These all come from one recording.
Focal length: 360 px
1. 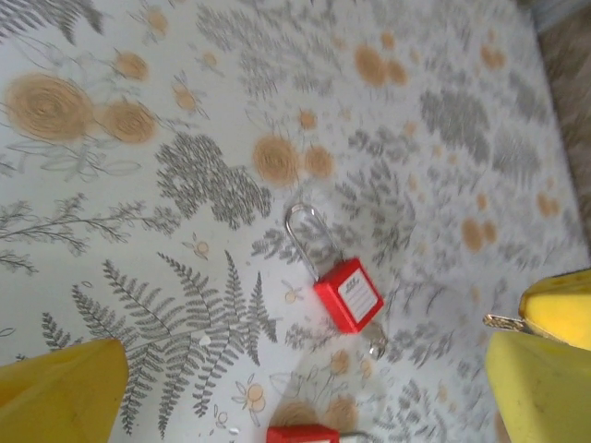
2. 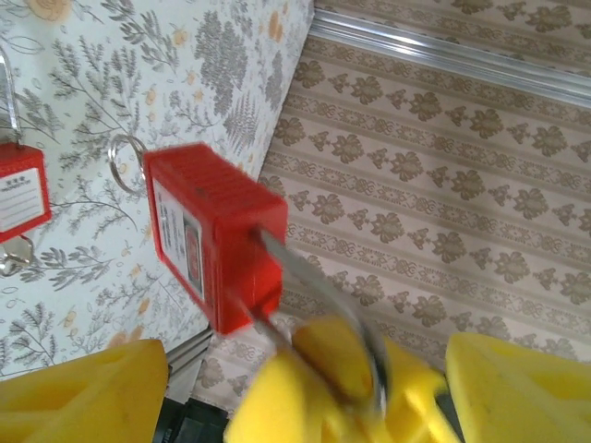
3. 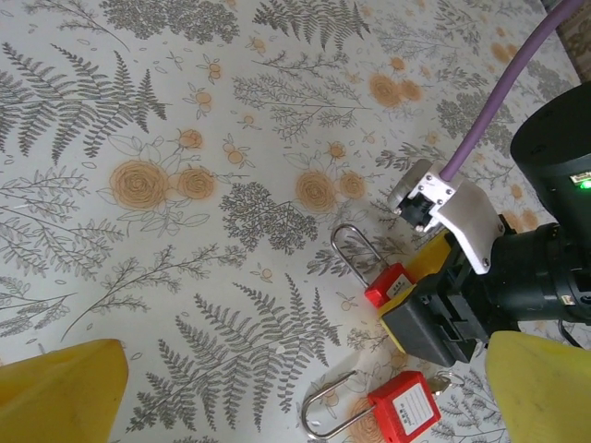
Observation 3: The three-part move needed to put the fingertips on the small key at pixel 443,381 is 12.3 cm right, 18.9 cm down and 15.0 cm forward.
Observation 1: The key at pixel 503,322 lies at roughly 21.2 cm from the camera.
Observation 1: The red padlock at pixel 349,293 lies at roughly 26.6 cm from the camera.
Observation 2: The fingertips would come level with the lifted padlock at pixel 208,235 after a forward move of 0.9 cm.
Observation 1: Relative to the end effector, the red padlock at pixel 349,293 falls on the right.
